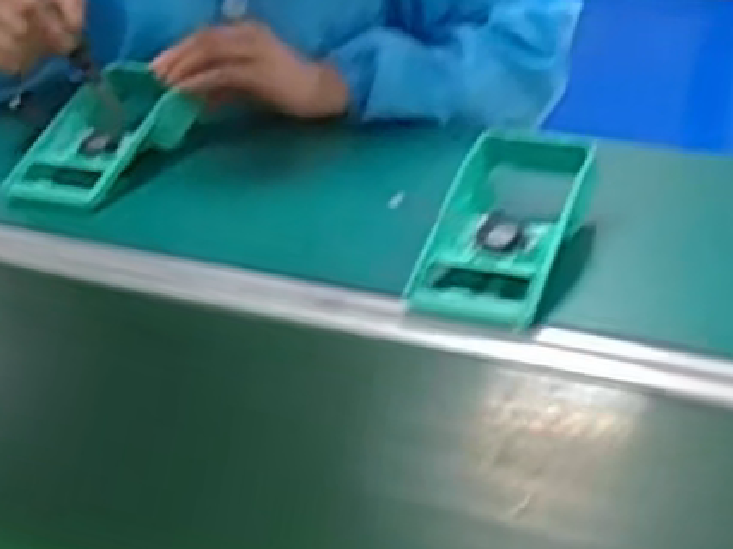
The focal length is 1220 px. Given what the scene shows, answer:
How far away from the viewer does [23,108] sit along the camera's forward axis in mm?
934

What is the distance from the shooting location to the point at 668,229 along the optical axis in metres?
1.04

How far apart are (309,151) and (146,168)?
0.13m

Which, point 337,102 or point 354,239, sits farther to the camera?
point 337,102

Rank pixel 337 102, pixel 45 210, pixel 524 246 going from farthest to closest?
1. pixel 337 102
2. pixel 45 210
3. pixel 524 246

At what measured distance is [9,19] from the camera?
3.044ft

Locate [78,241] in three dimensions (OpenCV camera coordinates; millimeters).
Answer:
(-214, -24, 901)

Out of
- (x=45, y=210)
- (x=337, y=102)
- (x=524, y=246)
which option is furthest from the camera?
(x=337, y=102)

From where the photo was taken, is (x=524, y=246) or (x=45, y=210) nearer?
(x=524, y=246)

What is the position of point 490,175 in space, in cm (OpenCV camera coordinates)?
(8.5, -6.8, 84.6)

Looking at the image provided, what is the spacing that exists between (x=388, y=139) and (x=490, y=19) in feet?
0.52

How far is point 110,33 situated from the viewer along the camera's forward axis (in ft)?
3.70

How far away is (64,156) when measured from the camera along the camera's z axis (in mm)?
935

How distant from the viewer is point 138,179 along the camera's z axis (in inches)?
36.45

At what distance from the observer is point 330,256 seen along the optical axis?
2.988ft

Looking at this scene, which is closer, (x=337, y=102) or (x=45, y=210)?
(x=45, y=210)

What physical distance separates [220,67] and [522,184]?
270 millimetres

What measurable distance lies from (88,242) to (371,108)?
0.25m

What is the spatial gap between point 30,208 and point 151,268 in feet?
0.39

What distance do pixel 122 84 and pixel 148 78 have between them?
0.02 m

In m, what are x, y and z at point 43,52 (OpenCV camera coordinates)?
(-0.249, -0.170, 0.941)

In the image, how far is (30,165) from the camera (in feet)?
3.01

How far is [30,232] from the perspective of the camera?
916mm
